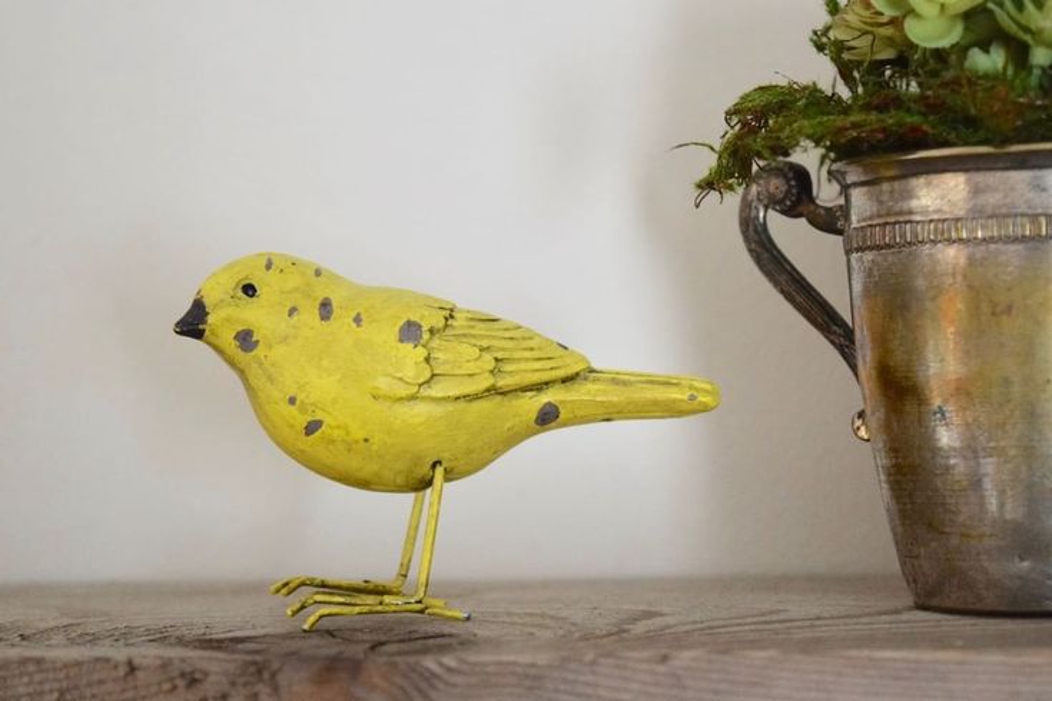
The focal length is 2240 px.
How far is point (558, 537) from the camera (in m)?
0.738
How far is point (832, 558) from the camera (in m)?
0.739
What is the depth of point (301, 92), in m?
0.738
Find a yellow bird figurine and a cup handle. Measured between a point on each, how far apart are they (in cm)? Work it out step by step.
Yellow bird figurine: pixel (402, 395), depth ≈ 58.7 cm
Cup handle: pixel (779, 269), depth ≈ 62.4 cm
Gap across the image ≈ 10.8 cm
Depth gap = 62.4 - 58.7 = 3.7 cm
Straight-line distance = √(gap across the image² + depth gap²) = √(10.8² + 3.7²) = 11.4 cm
